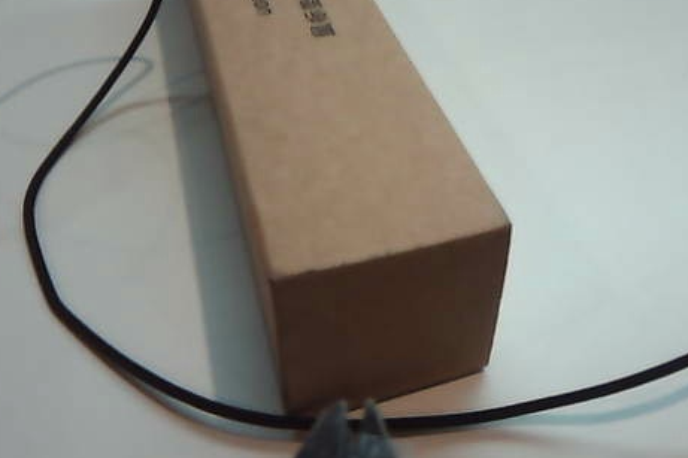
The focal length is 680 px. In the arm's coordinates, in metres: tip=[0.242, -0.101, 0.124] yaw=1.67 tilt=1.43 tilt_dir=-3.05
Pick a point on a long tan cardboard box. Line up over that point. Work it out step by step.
Long tan cardboard box: at (333, 127)
Going straight down, the gripper lands: below the picture
Gap right in the picture ~ -0.017 m
Gap up in the picture ~ 0.116 m
Picture right, in the arm's axes = (cos(yaw), sin(yaw)) = (cos(1.67), sin(1.67)) = (-0.099, 0.995)
Picture up, in the arm's axes = (-sin(yaw), cos(yaw)) = (-0.995, -0.099)
Move = gap right * picture right + gap up * picture up = -0.017 * (-0.099, 0.995) + 0.116 * (-0.995, -0.099) = (-0.114, -0.028) m
New position = tip + move = (0.242, -0.101) + (-0.114, -0.028) = (0.128, -0.129) m
Distance to move = sqrt((-0.114)**2 + (-0.028)**2) = 0.117 m
Lined up to begin with (within 0.02 m)? 0.117 >= 0.02, so no
